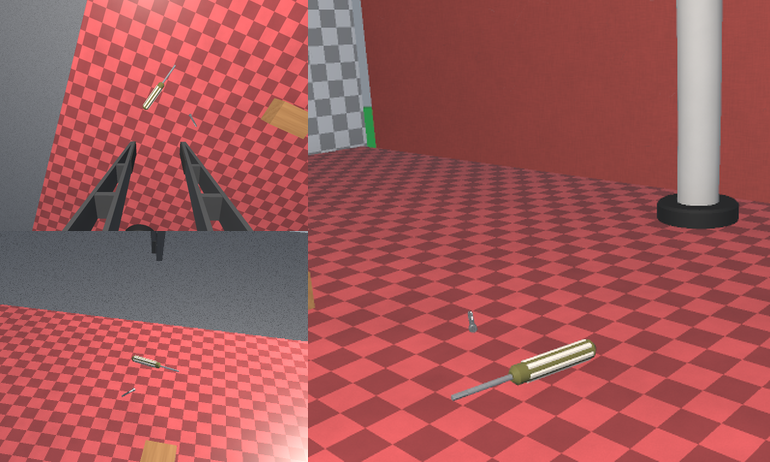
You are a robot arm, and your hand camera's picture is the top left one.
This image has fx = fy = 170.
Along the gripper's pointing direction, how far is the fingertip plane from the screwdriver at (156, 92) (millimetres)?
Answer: The screwdriver at (156, 92) is 229 millimetres ahead.
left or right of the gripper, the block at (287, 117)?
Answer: It's right for the block at (287, 117).
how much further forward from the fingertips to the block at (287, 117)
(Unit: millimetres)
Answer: Approximately 206 millimetres.
